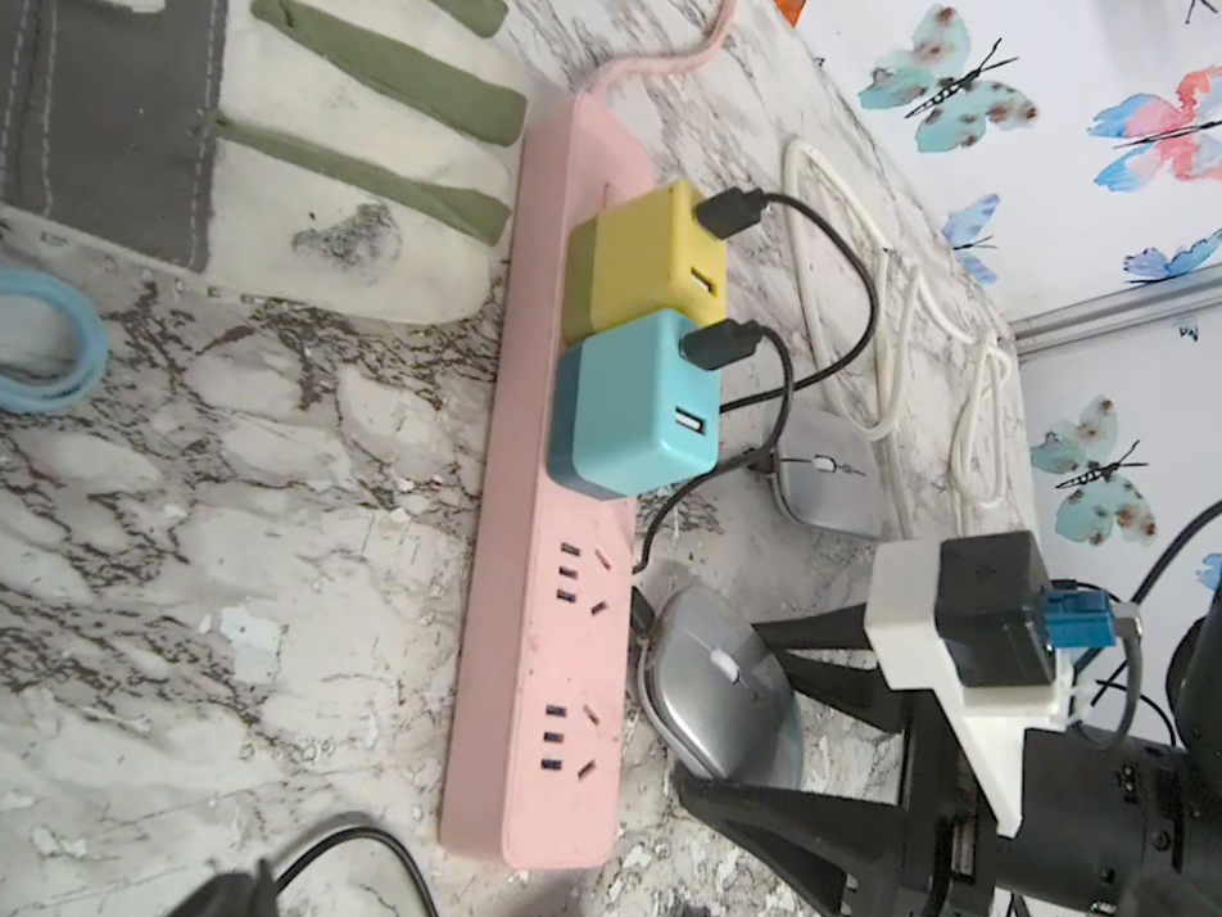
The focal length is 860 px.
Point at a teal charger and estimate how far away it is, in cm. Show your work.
Pixel: (637, 397)
Endpoints: (549, 441), (718, 377)
Apparent size = sqrt((718 - 549)**2 + (441 - 377)**2) = 181 px
True size ~ 5.2 cm
Depth = focal length * true size / apparent size = 860 * 5.2 / 181 = 24.7 cm
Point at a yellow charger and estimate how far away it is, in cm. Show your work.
Pixel: (646, 263)
Endpoints: (567, 271), (727, 248)
Apparent size = sqrt((727 - 567)**2 + (271 - 248)**2) = 162 px
True size ~ 5.0 cm
Depth = focal length * true size / apparent size = 860 * 5.0 / 162 = 26.5 cm
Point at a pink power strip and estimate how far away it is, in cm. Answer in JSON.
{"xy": [534, 757], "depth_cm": 22.2}
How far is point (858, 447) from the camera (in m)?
0.46
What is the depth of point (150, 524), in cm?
18.1
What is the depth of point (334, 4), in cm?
23.7
